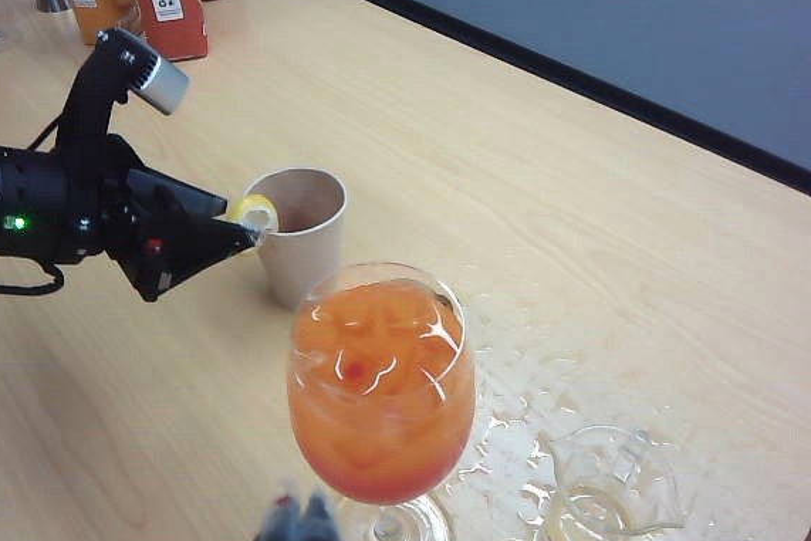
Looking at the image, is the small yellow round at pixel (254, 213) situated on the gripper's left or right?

Left

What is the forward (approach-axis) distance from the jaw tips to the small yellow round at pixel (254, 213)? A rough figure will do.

About 12 inches

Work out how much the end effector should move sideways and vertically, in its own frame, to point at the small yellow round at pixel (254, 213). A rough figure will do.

Left: 3 inches, down: 5 inches

